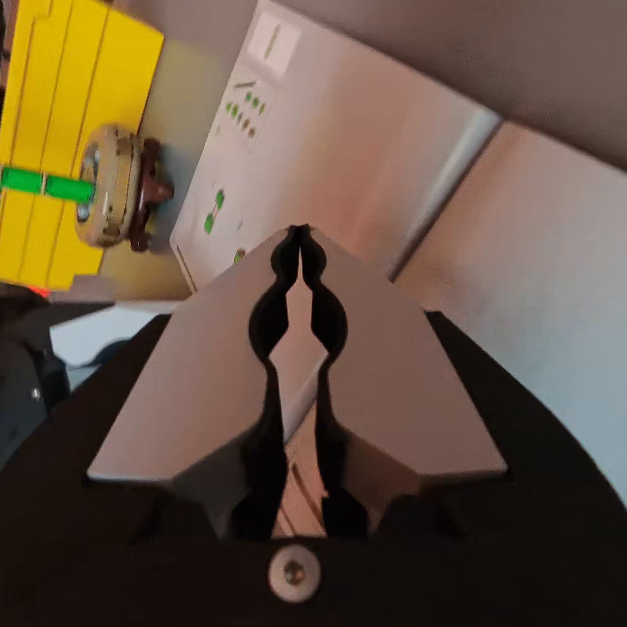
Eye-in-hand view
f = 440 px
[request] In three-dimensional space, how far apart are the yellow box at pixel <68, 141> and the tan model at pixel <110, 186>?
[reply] roughly 13.3 centimeters
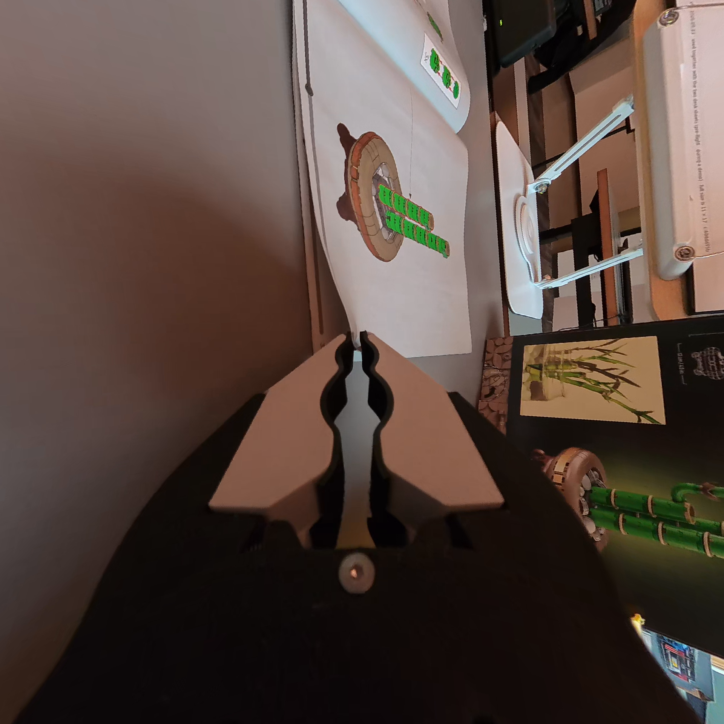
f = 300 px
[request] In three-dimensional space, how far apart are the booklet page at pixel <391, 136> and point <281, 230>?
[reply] roughly 12.0 centimeters
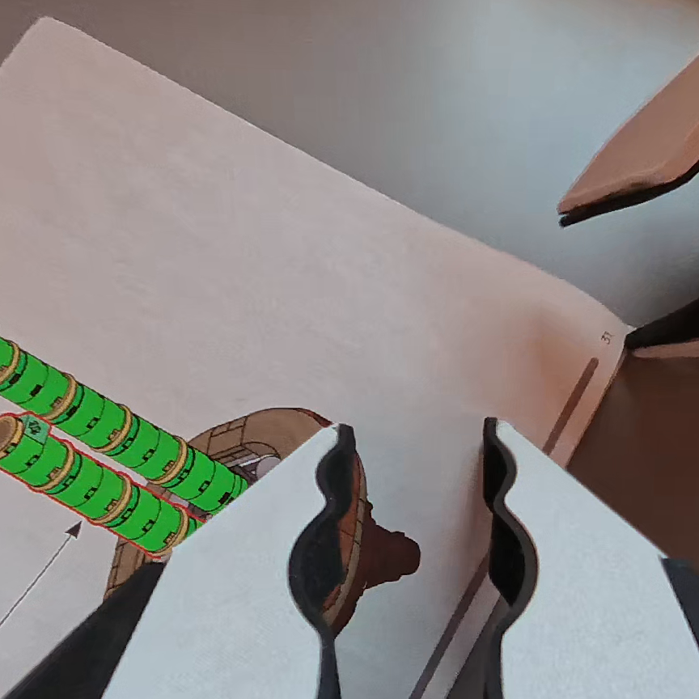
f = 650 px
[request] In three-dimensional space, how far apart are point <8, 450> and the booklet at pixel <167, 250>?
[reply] roughly 6.1 centimeters
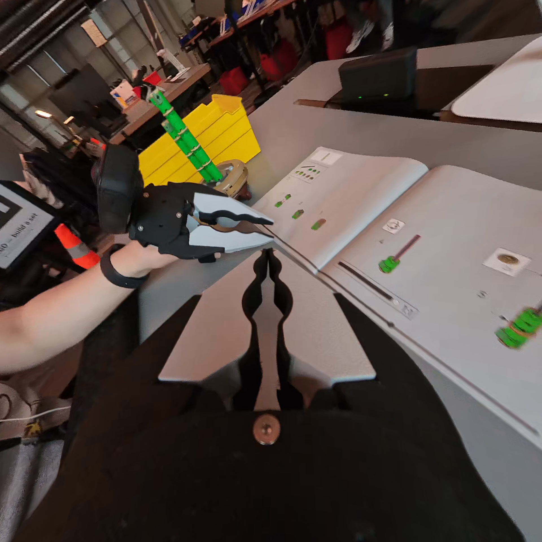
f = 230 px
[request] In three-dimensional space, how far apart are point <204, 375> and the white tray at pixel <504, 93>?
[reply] roughly 42.4 centimeters
